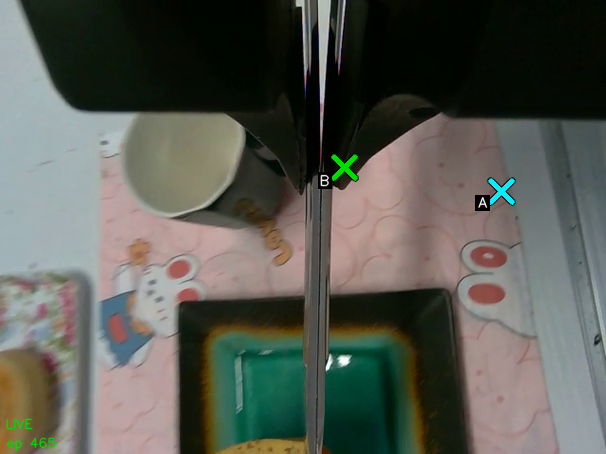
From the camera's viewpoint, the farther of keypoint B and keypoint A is keypoint A.
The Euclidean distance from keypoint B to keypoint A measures 0.199 m.
